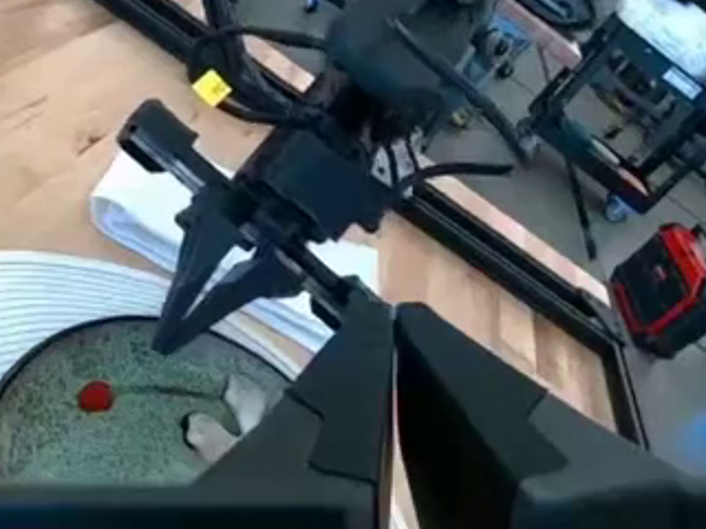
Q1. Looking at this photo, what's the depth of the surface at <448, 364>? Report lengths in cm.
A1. 8.4 cm

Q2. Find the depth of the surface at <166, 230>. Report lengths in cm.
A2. 49.5 cm

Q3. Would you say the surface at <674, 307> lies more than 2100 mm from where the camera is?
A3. yep

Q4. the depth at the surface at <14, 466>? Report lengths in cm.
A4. 32.0 cm

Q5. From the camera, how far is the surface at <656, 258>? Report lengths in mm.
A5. 3303 mm

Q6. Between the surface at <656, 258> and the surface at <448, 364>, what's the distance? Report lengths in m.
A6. 3.495 m

